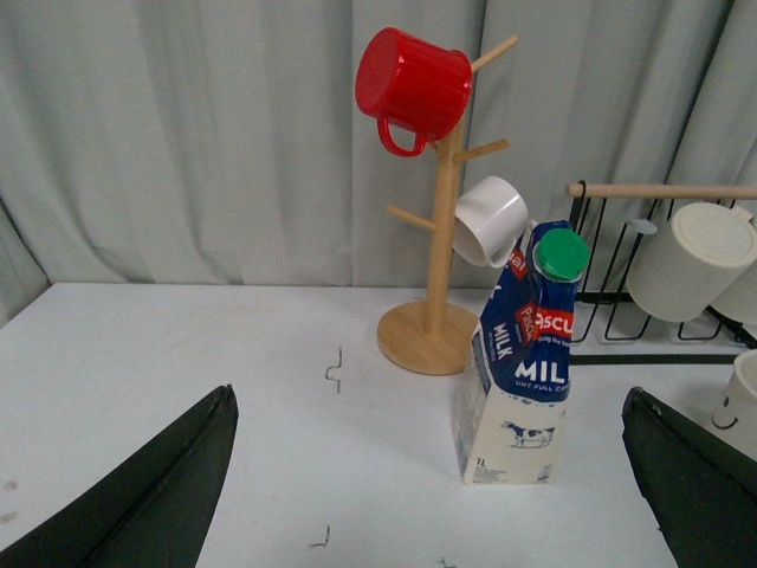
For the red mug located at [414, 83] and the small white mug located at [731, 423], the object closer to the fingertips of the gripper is the red mug.
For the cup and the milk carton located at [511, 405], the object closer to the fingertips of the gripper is the milk carton.
